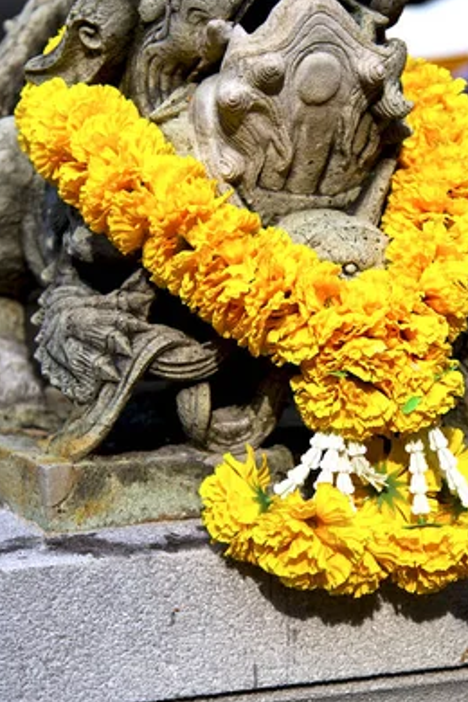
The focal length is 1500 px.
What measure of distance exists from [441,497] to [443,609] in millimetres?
220

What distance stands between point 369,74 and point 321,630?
106cm

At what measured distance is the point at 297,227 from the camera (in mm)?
2864

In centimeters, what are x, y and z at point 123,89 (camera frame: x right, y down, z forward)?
(-23, -55, 311)

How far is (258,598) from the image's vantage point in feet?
9.07

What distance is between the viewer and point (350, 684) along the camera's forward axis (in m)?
2.86

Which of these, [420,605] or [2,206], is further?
[2,206]

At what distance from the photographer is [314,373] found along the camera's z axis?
2.71 m

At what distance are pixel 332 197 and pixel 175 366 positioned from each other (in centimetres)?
47

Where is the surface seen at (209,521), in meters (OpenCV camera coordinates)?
(-0.04, 0.31, 2.72)

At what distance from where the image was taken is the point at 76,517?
2.84m

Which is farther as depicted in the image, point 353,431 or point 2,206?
point 2,206

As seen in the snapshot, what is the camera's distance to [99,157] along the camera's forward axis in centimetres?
283

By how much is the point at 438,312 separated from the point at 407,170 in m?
0.43

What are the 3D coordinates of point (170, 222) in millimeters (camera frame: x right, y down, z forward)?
(-117, -236, 2744)

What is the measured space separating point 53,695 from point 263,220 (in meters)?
0.99

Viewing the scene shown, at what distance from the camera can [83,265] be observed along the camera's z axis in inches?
121

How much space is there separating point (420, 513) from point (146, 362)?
585 millimetres

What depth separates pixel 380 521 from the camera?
2.72 metres

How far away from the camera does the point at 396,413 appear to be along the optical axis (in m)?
2.69
